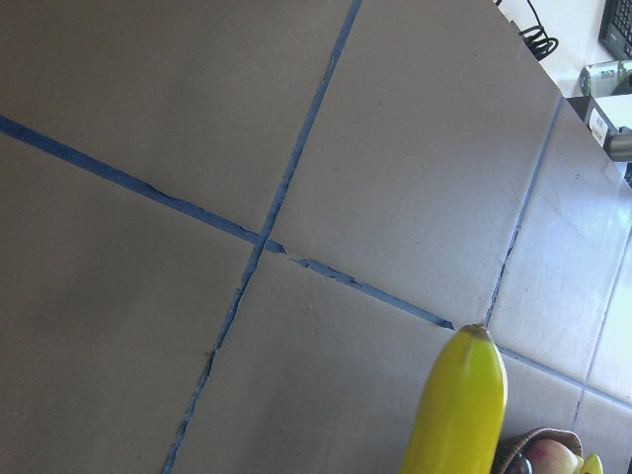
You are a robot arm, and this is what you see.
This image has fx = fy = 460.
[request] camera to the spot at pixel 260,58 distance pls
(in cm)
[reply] 40.0 centimeters.
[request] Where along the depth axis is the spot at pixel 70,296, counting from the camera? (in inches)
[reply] 13.1 inches.
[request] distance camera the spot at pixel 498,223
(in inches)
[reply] 25.5 inches.
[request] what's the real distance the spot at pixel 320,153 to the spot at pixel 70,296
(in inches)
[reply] 9.9 inches.
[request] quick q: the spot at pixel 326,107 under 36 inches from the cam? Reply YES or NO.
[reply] YES.
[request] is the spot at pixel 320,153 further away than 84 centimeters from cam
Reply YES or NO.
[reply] NO.
